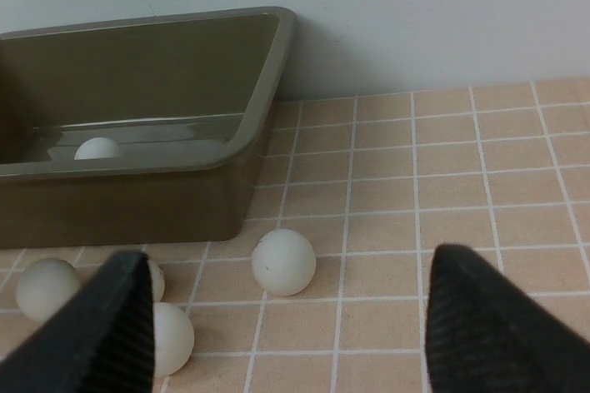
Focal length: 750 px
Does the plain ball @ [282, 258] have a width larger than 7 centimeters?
No
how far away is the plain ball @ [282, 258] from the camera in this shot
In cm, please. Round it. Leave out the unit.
45
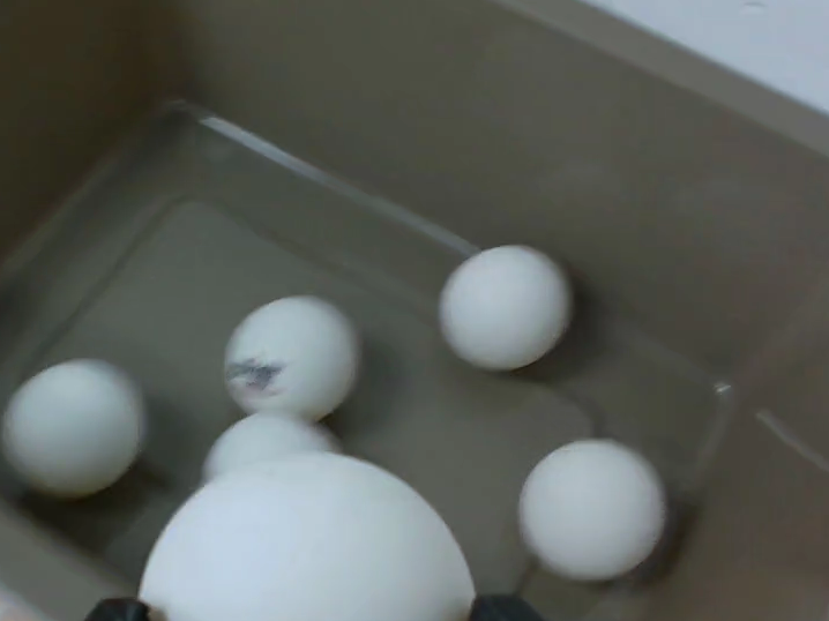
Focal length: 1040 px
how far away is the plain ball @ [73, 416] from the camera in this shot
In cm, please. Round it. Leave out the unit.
30
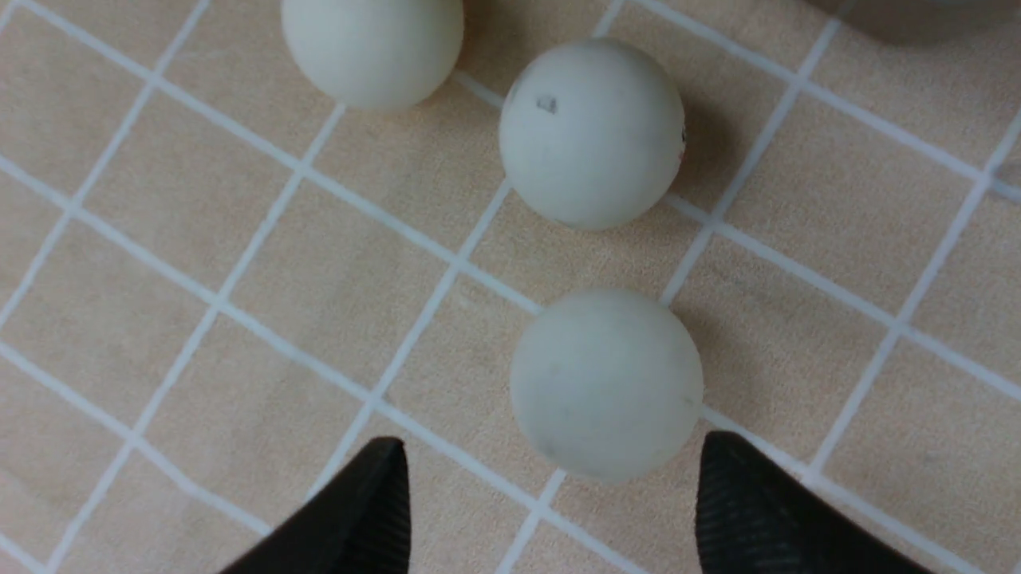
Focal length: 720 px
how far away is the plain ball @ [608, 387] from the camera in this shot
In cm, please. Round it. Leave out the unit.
13
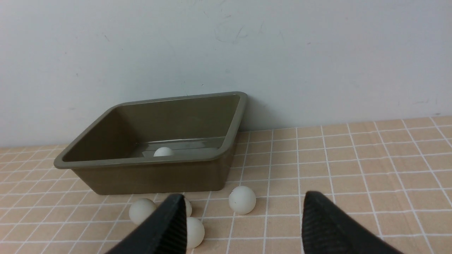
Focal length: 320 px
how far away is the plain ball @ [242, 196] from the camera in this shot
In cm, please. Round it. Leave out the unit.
45
